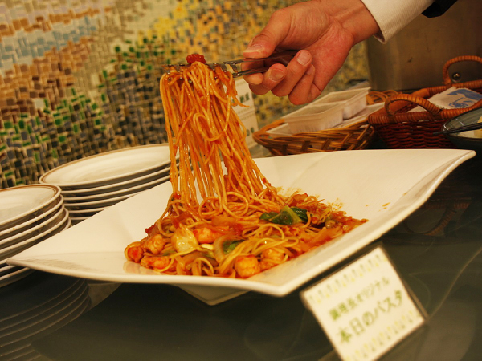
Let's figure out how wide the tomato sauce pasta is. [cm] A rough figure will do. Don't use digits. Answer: Twenty-two centimetres.
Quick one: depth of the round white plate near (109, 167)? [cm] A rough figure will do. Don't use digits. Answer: Eighty-four centimetres.
